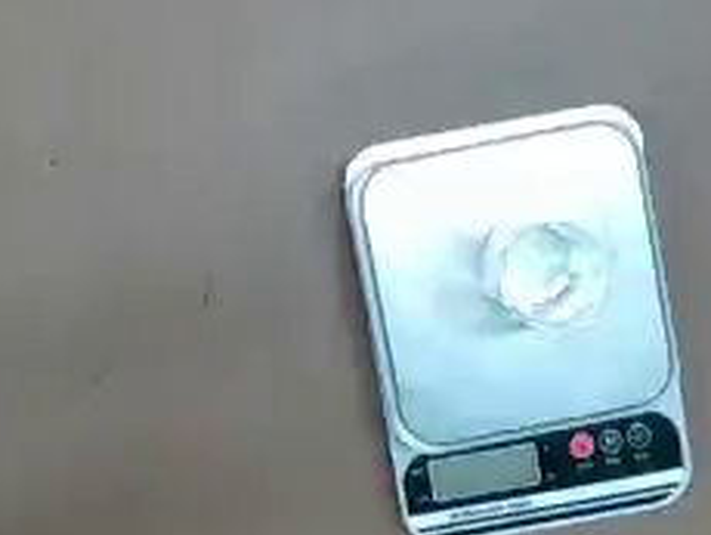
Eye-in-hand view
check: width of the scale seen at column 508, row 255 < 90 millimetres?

No

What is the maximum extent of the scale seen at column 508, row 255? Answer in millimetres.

200 millimetres

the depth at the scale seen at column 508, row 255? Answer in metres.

0.570 metres

